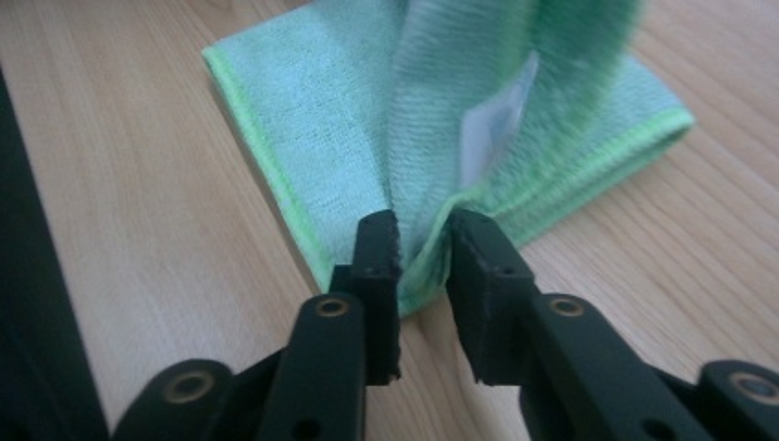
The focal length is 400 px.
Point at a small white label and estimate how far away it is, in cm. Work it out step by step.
Location: (493, 118)
Endpoints: (481, 103), (515, 134)
Size in pixels = √((515 − 481)² + (134 − 103)²) = 46 px
Real size ≈ 1.2 cm
Distance = focal length × real size ÷ size in pixels = 400 × 1.2 ÷ 46 = 10.4 cm
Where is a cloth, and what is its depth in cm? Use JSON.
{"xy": [361, 81], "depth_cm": 15.0}
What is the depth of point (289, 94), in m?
0.150
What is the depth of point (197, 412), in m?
0.051
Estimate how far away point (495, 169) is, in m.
0.102
